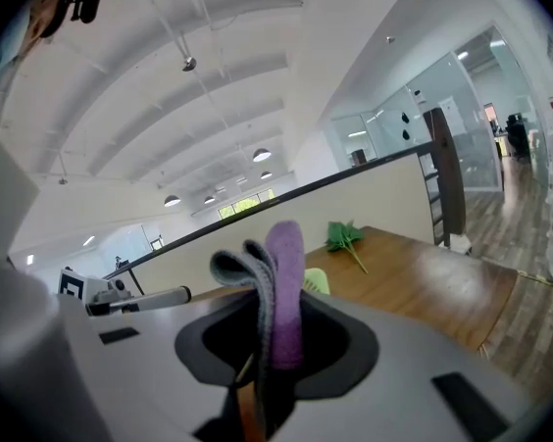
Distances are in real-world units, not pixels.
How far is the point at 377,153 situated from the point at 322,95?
7.224 ft

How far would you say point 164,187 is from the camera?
401.6 cm

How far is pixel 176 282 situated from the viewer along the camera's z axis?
63.4 cm

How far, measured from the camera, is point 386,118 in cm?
261.5

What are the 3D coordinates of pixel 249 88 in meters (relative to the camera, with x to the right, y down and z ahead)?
(-0.633, -2.930, 2.579)

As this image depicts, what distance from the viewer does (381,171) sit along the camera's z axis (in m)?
0.62

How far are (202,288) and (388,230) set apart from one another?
0.98 meters

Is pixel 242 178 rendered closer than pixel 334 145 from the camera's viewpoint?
No

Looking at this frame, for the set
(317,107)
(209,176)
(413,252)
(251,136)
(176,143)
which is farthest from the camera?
(209,176)

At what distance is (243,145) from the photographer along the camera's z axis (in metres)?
4.33

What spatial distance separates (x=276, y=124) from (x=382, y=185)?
4.44m

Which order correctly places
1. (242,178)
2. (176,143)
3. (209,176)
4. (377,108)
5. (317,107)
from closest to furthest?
(317,107), (377,108), (176,143), (209,176), (242,178)

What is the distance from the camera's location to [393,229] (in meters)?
0.65

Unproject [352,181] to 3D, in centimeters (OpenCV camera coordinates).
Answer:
(34.8, -18.0, 61.5)

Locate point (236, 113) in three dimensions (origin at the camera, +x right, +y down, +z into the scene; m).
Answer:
(-1.038, -2.731, 3.184)

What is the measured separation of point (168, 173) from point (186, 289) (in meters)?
5.11

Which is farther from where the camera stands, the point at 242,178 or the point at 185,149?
the point at 242,178

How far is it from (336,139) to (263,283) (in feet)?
12.48

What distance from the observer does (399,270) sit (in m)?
0.30

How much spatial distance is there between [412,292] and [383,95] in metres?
4.38

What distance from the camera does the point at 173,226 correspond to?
4.77 m

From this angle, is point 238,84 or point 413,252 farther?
point 238,84

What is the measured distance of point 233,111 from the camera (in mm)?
3085
